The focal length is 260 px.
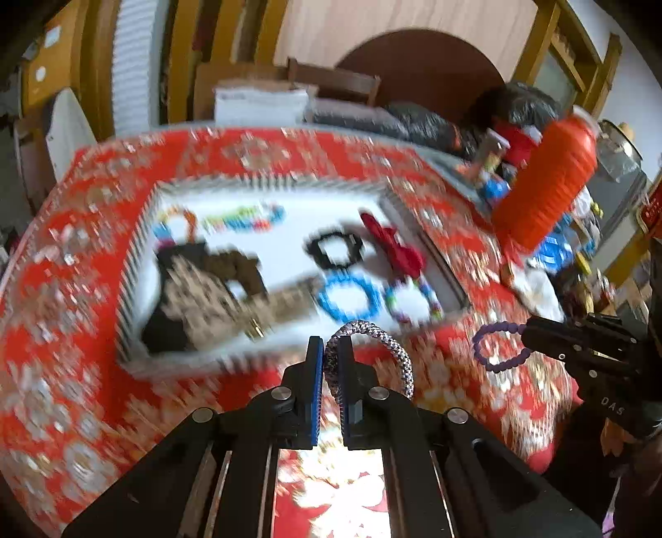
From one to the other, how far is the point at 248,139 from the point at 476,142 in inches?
40.43

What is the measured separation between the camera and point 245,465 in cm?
4.7

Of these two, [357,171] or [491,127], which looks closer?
[357,171]

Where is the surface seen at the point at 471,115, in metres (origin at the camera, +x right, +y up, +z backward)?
(0.796, 0.929, -1.070)

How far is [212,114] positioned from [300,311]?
3.228 ft

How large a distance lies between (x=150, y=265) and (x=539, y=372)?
1.675 feet

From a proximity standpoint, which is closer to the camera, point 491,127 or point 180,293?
point 180,293

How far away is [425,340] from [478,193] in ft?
1.870

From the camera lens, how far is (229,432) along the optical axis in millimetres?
63

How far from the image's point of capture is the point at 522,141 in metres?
0.787

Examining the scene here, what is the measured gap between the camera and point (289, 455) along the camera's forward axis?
152mm

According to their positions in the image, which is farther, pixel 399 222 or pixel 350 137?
pixel 350 137

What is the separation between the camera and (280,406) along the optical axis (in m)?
0.073

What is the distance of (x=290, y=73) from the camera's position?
2.272 ft

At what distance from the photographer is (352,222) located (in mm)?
336

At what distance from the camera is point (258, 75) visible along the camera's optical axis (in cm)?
71.2

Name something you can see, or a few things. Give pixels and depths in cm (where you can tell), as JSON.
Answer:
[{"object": "ribbed orange container", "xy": [546, 182]}, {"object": "white floor", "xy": [290, 232], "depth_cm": 29.5}, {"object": "black ring-shaped band", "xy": [335, 248]}, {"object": "red fabric bow", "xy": [393, 246], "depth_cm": 28.4}, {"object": "silver-and-purple braided rope bracelet", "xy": [375, 344]}, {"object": "blue bead bracelet", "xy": [349, 296]}]

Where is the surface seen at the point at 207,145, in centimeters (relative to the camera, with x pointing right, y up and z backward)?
(-23.9, 25.6, -40.2)
